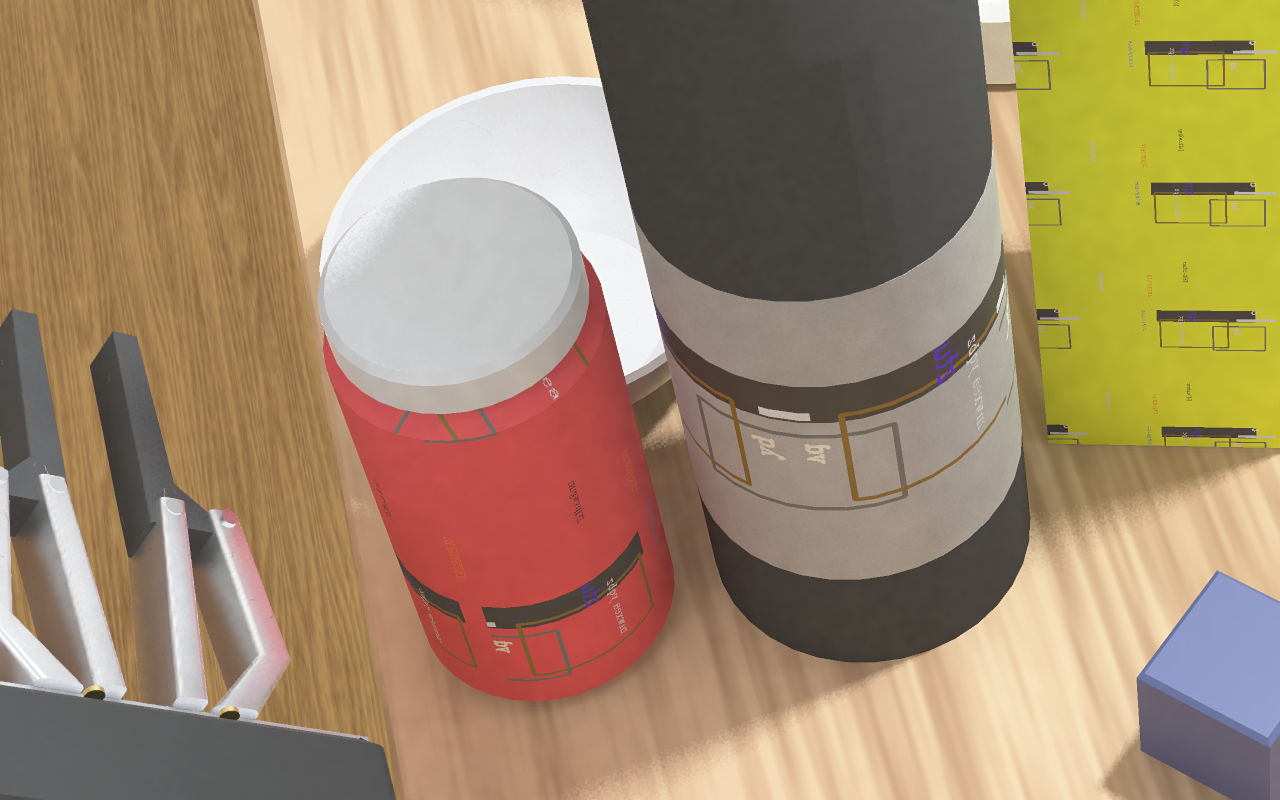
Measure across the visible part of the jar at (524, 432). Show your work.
Physical size: about 6.9 cm
Opposite edges: (365, 473), (631, 405)
Size in pixels = sqrt((631 - 365)^2 + (473 - 405)^2) = 275 px
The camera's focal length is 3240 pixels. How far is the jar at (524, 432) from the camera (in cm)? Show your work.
Depth = focal length * physical size / size in pixels = 3240 * 6.9 / 275 = 81.3 cm
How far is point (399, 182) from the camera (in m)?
0.962
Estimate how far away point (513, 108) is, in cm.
96.7
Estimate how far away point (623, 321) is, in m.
0.951
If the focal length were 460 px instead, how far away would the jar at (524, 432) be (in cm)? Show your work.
Depth = focal length * physical size / size in pixels = 460 * 6.9 / 275 = 11.5 cm
